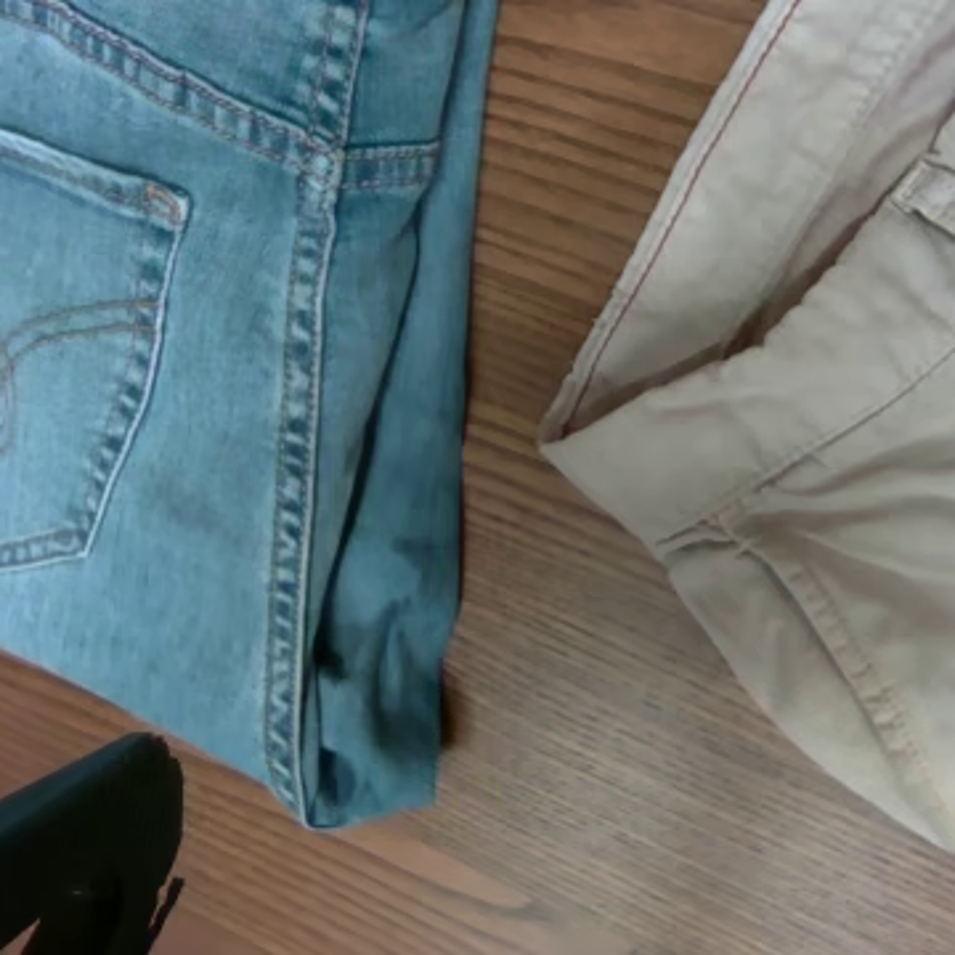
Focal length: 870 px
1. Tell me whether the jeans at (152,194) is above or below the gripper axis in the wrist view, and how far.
up by 3.9 cm
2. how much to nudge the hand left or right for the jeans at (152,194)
left by 12.1 cm
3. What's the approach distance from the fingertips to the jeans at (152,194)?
17.5 cm
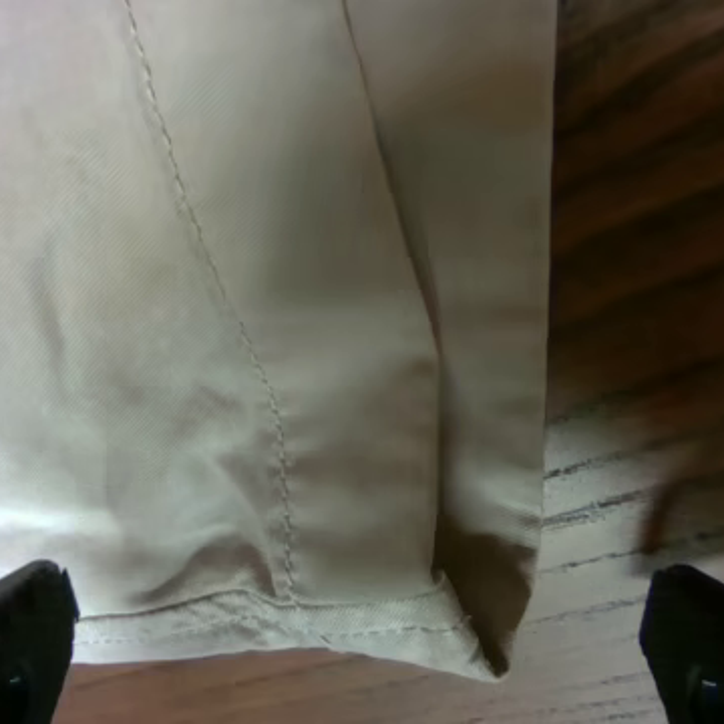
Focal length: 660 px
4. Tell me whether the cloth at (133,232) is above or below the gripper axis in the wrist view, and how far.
up by 4.9 cm
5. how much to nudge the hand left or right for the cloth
left by 3.2 cm
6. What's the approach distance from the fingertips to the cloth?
1.9 cm
